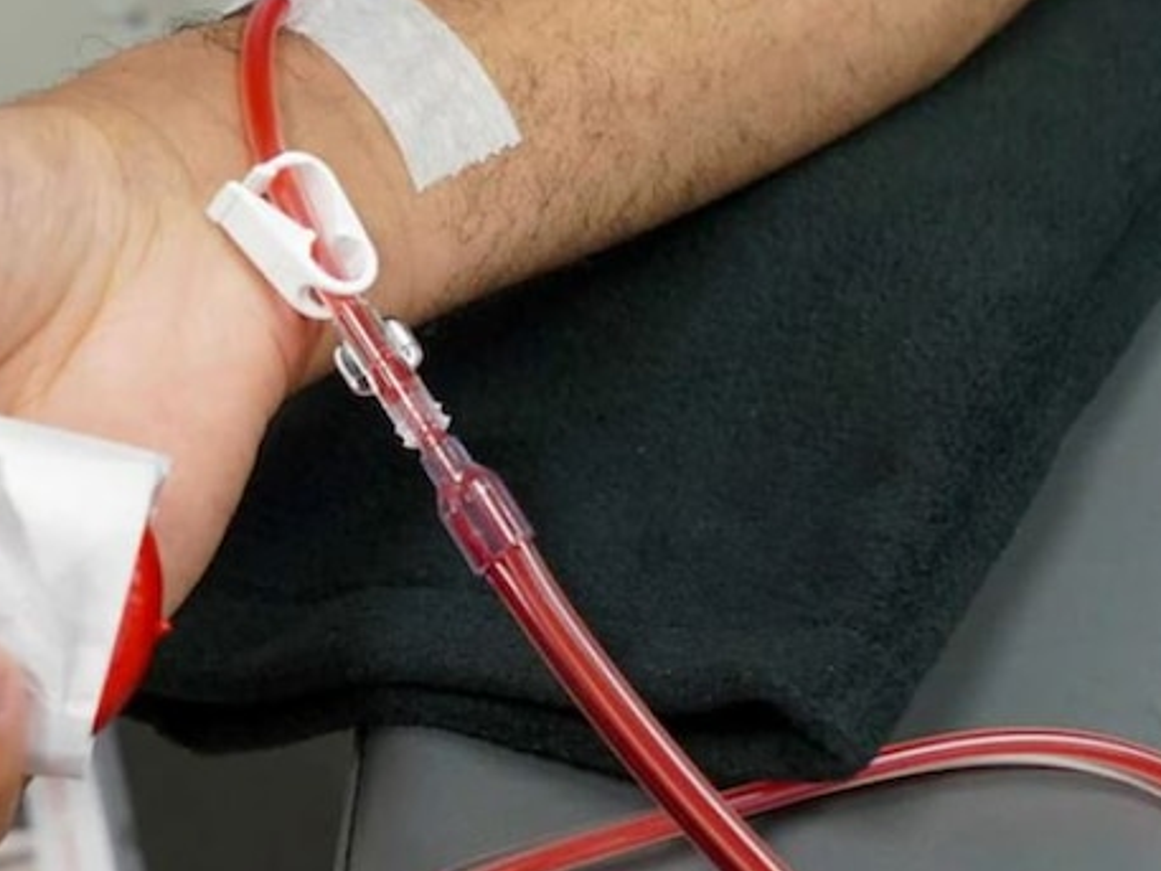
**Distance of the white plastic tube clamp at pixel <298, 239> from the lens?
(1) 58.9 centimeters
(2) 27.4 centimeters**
(1)

